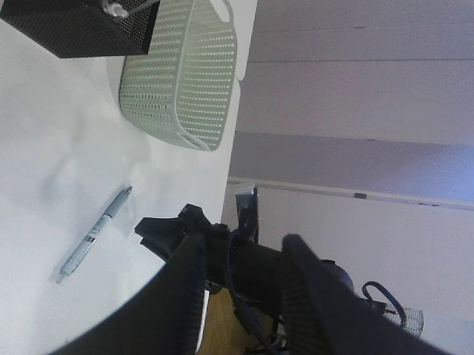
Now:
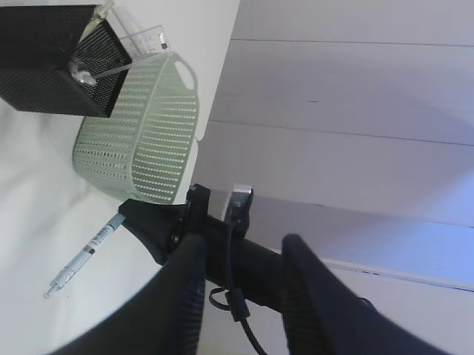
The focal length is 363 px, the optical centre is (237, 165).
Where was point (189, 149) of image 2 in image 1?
[231, 88]
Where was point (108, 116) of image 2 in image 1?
[146, 53]
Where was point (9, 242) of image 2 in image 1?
[72, 185]
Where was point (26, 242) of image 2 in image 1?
[88, 186]
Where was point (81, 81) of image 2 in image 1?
[114, 15]
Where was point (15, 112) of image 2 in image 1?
[58, 59]
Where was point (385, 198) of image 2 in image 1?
[445, 126]
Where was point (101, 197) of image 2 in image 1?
[151, 141]
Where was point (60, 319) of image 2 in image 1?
[128, 254]
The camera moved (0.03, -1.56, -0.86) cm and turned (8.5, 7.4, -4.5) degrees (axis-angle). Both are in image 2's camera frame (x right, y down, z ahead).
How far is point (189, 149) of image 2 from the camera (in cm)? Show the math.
Same point in image 1: (231, 88)
Lens distortion: small
With the camera's turn undone = (231, 88) rotated by (-8.5, -7.4, 4.5) degrees = (188, 140)
Parallax in y = 140 - 149 = -9 px, too small to triangulate
Estimated depth ≈ 59.9 cm
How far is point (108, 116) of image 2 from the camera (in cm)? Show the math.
Same point in image 1: (146, 53)
Lens distortion: small
With the camera's turn undone = (146, 53) rotated by (-8.5, -7.4, 4.5) degrees = (106, 98)
Parallax in y = 98 - 116 = -18 px
Pixels from centre = 98 - 165 = -67 px
Depth = (focal length * move down - pixels from centre * move ahead) / parallax = (363 * (-1.56) - (-67) * (-0.86)) / (-18) = (-566.28 - 57.62) / (-18) = -623.9 / (-18) = 34.7 cm
